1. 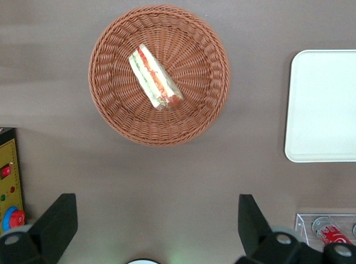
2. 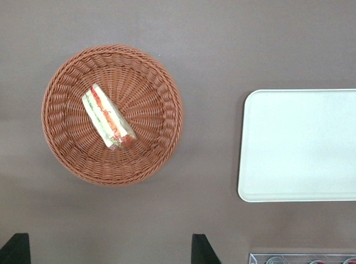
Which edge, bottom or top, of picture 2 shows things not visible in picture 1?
top

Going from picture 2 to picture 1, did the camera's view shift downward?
yes

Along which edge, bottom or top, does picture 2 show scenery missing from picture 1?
top

